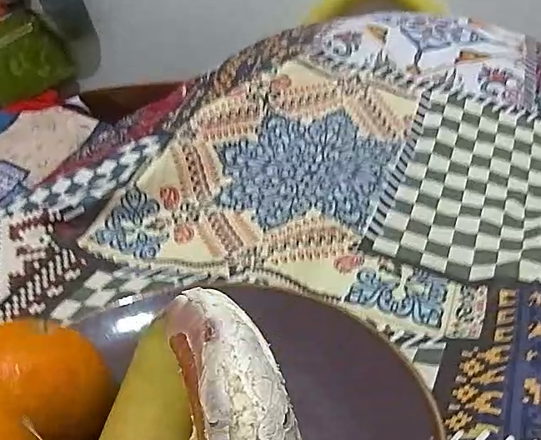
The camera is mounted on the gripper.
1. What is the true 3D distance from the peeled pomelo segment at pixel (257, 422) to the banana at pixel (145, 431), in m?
0.061 m
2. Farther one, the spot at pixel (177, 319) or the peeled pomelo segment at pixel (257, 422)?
The spot at pixel (177, 319)
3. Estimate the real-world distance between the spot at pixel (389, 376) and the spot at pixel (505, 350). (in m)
0.065 m
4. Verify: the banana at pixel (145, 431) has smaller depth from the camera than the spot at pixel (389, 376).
Yes
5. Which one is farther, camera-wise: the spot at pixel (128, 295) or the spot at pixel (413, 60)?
The spot at pixel (413, 60)
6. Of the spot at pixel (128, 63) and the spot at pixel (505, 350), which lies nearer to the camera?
The spot at pixel (505, 350)
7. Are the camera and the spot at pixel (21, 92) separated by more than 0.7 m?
Yes
